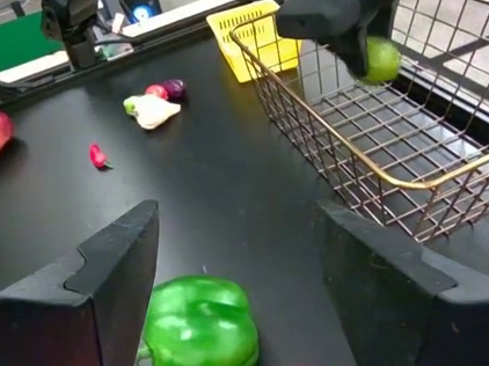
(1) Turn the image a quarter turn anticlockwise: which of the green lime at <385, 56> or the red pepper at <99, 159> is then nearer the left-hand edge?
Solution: the green lime
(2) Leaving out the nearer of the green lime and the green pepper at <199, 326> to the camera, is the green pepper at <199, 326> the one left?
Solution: no
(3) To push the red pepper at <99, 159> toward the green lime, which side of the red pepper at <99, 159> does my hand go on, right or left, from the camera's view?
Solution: left
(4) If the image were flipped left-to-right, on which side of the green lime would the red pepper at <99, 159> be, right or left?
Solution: right
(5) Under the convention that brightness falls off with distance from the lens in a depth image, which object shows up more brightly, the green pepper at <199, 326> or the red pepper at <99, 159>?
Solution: the green pepper
